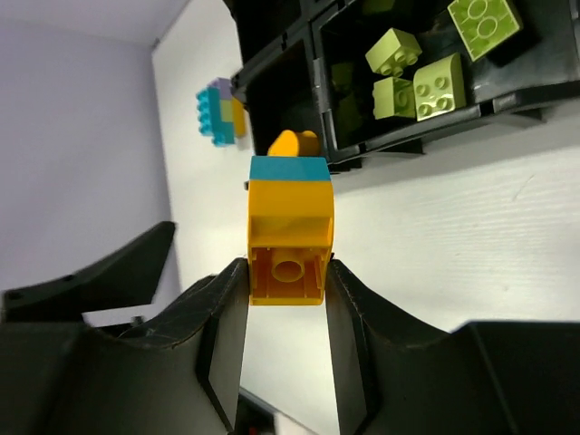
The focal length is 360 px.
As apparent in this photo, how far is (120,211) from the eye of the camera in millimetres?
794

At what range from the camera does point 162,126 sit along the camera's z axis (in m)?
0.812

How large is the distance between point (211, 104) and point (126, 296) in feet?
1.051

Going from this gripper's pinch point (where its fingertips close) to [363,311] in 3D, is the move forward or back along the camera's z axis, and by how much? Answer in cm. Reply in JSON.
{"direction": "back", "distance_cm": 6.1}

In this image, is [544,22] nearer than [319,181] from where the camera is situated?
No

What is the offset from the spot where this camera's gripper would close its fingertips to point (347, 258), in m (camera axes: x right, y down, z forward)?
(0.067, 0.026, 0.245)

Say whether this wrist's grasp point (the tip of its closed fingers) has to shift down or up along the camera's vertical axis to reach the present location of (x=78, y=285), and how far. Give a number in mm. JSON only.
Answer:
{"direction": "down", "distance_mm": 26}

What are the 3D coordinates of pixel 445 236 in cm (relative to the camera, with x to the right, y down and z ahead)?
(13.4, 1.7, 30.1)

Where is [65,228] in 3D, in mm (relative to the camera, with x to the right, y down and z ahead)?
(-457, 26, 730)

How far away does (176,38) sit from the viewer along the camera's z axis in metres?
0.706

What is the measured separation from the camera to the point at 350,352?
8.5 centimetres

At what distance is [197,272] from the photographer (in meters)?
0.733

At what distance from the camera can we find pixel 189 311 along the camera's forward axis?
89mm

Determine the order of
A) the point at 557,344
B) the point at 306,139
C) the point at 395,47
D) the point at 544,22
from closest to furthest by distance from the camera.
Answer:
the point at 557,344 < the point at 544,22 < the point at 395,47 < the point at 306,139

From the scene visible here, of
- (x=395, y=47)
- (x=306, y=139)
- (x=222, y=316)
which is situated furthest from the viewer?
(x=306, y=139)

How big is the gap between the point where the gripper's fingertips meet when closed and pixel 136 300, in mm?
178

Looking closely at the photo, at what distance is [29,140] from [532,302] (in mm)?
848

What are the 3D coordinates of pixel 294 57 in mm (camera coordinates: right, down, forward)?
(7, -149, 334)

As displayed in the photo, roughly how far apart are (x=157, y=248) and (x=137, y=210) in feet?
1.986

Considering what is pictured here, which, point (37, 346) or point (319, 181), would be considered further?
point (319, 181)

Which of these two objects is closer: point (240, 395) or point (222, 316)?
point (222, 316)

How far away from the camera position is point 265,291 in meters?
0.147

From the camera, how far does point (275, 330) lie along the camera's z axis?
0.522 m

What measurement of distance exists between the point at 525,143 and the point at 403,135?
0.091 meters

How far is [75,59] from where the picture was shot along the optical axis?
0.760 metres

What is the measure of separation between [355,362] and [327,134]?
9.21 inches

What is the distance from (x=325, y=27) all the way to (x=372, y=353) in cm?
28.2
